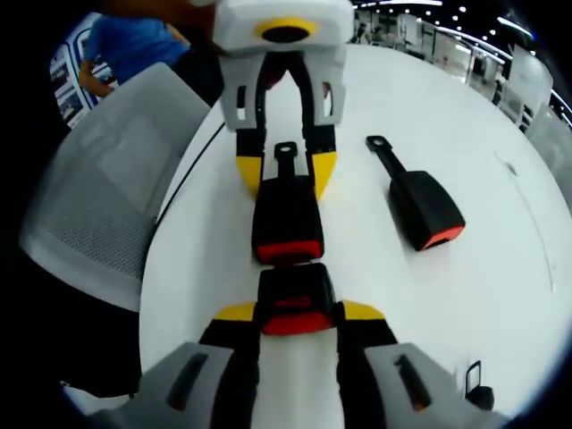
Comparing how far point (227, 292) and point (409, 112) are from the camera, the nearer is point (227, 292).
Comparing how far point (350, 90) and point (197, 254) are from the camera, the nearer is point (197, 254).
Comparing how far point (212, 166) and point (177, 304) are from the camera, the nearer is point (177, 304).
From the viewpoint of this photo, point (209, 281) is 5.7 in away.
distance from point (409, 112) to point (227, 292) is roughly 15.1 in
